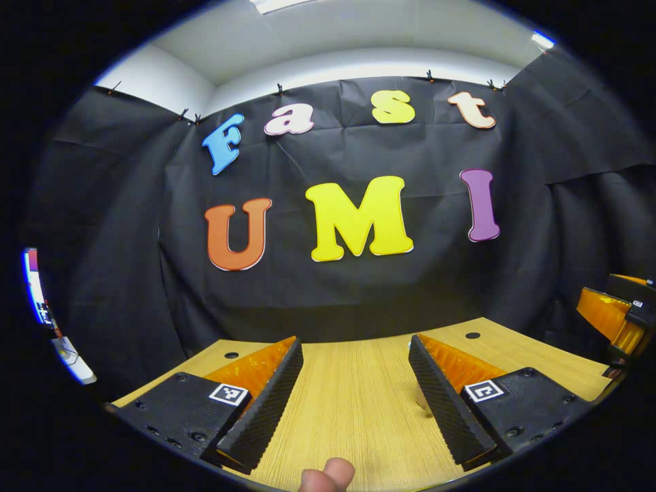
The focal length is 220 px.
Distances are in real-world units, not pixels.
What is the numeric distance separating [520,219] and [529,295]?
9.77 inches

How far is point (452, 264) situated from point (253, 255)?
499 mm

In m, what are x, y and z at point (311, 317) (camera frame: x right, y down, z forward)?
(-0.044, 0.194, 0.500)

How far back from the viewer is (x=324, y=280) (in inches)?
19.55

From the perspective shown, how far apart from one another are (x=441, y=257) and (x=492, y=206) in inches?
8.38

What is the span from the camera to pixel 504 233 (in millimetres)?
434

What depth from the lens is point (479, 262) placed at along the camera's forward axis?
0.46 metres

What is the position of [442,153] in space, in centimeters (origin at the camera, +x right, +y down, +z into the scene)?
(27.8, -27.0, 44.9)

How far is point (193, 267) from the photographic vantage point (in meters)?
0.57

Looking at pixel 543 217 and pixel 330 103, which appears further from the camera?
pixel 330 103

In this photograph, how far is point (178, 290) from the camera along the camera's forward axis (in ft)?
1.90

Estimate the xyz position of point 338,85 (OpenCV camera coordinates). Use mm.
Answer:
(9, -582, 520)

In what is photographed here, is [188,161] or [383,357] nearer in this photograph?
[383,357]

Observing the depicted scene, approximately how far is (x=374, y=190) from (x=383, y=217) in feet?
0.24

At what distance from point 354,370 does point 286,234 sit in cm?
37.4

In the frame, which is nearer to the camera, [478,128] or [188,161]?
[478,128]

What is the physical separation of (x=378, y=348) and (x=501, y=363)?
27.1 centimetres

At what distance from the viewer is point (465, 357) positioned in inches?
3.61

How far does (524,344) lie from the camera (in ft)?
0.88

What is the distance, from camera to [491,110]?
1.266 ft

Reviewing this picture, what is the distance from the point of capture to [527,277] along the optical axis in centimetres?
40.2
